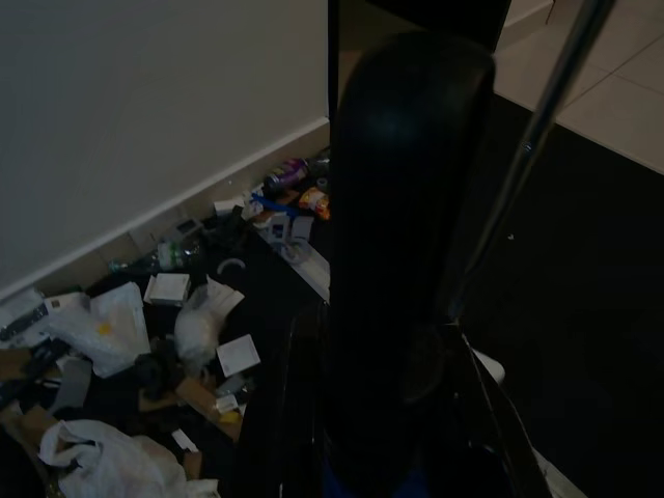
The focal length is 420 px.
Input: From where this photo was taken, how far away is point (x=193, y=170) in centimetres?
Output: 84.8 centimeters.
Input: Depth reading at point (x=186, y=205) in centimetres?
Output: 87.2 centimeters.
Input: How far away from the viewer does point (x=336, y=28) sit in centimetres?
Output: 88.6 centimeters.
